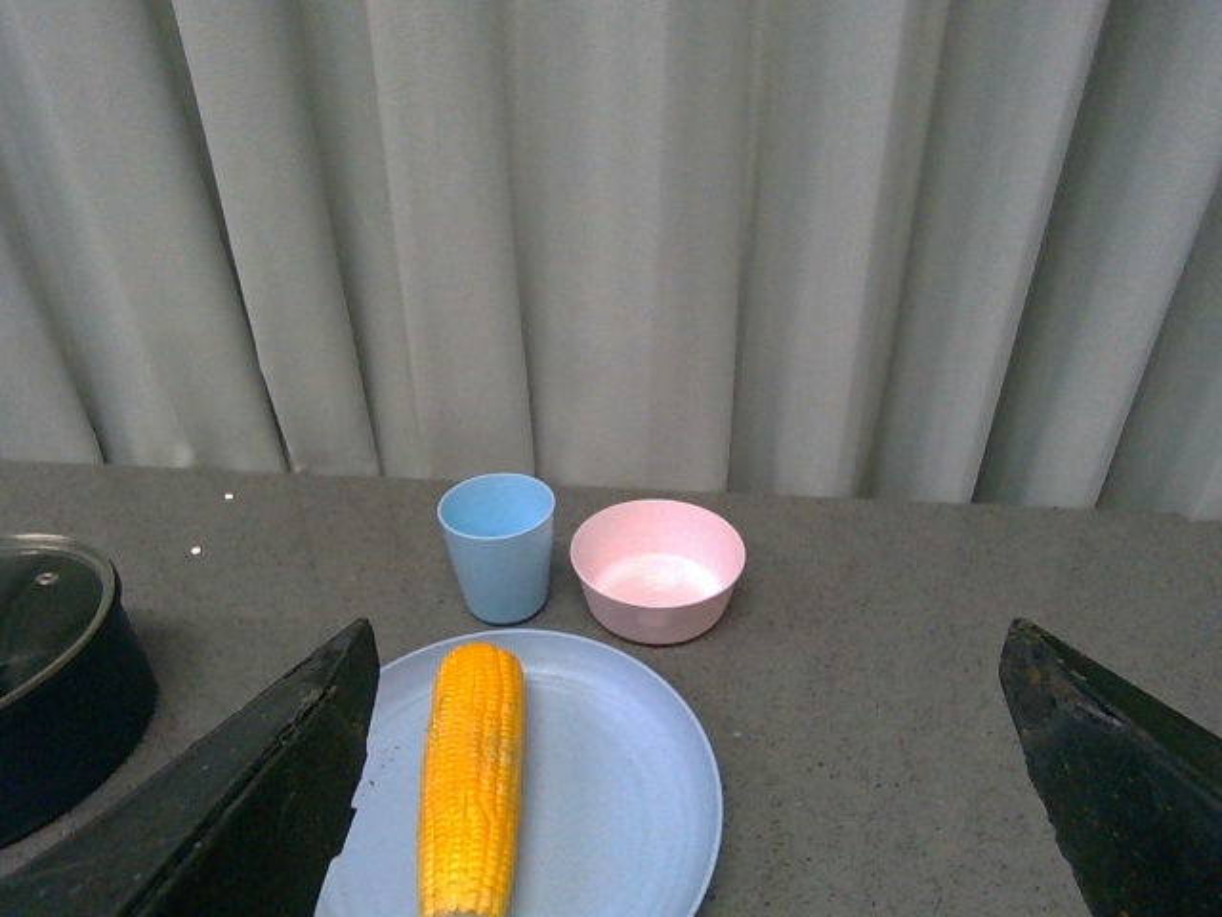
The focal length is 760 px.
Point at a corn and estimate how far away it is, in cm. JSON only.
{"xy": [474, 774], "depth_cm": 36.6}
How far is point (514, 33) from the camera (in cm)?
50.7
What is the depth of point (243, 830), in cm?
7.0
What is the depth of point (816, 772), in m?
0.42
